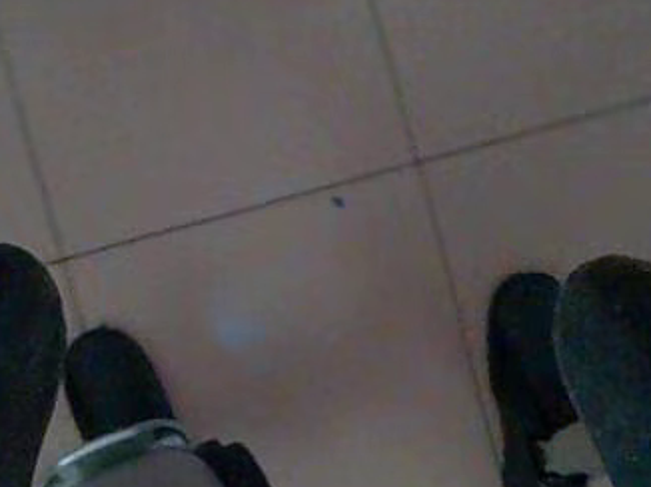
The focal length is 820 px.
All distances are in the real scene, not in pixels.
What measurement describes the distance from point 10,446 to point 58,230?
56.6 centimetres

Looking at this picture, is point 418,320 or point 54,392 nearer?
point 54,392

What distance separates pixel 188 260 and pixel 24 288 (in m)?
0.547

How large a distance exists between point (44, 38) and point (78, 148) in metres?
0.088

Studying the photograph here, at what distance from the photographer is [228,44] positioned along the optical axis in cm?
63.3

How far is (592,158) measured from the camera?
0.670 m

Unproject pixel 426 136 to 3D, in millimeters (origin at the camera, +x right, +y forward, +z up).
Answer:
(79, 653, 85)

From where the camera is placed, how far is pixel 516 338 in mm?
619

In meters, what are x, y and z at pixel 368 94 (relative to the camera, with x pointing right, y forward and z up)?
(0.033, 0.647, 0.117)

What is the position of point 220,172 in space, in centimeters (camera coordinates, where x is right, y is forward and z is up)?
(-8.3, 63.3, 5.5)

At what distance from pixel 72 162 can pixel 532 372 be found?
0.383 m

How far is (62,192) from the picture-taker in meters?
0.618

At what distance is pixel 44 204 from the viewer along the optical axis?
0.616m

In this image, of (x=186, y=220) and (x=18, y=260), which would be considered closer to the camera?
(x=18, y=260)

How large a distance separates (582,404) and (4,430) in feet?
0.221

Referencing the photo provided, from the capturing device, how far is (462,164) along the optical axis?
2.155 ft

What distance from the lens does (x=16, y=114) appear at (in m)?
0.612

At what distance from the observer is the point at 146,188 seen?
62.6cm

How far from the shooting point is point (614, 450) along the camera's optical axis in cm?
9.3

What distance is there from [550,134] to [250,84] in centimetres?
24.3

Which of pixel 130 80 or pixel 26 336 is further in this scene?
pixel 130 80
